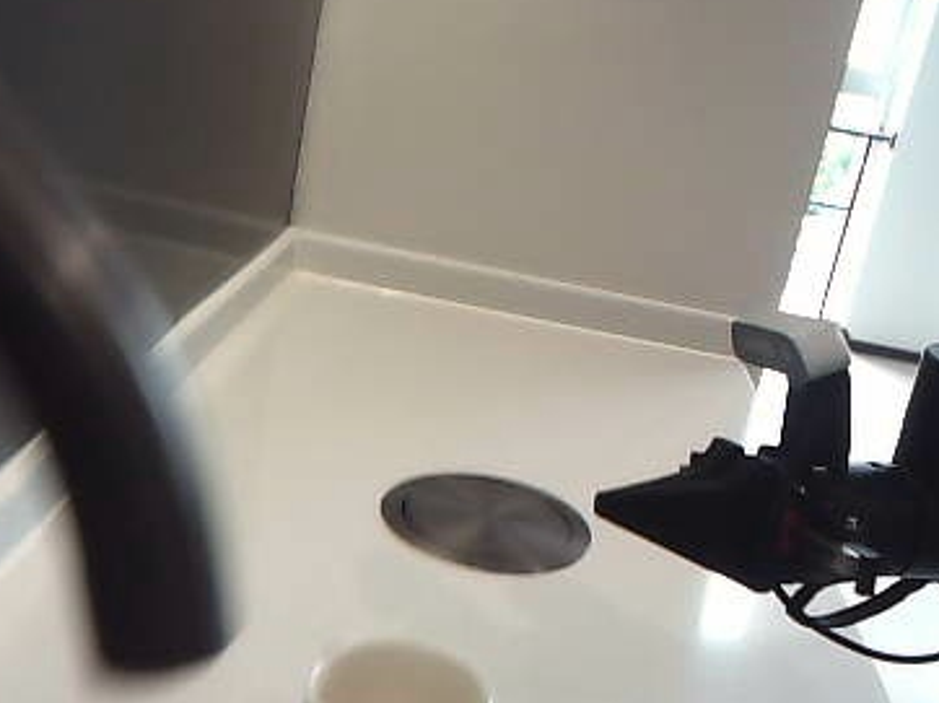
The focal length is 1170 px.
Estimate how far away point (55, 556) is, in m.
0.759
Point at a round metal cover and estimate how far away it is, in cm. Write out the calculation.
Location: (468, 517)
Endpoints: (385, 497), (584, 547)
Apparent size = sqrt((584 - 385)^2 + (547 - 497)^2) = 205 px
True size: about 15.8 cm
Depth = focal length * true size / apparent size = 1170 * 15.8 / 205 = 90.2 cm
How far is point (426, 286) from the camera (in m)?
1.390
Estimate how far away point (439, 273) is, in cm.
137.9
